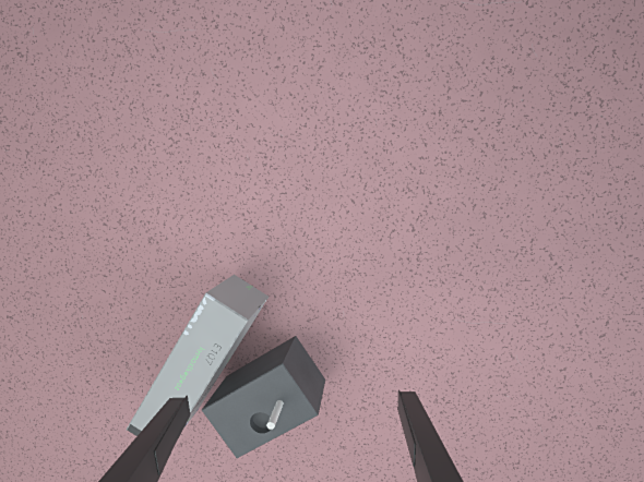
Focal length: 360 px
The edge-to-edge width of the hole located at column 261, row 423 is 0.014 m.
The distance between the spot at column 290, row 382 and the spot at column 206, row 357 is 0.051 m.
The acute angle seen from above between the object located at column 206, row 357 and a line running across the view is 58 degrees.
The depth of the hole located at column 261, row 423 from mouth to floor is 0.005 m.
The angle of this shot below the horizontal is 79 degrees.
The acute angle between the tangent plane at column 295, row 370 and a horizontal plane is 89 degrees.
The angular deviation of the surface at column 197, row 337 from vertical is 90 degrees.
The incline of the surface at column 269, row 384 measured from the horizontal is 0 degrees.
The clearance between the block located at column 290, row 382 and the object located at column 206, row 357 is 0.004 m.
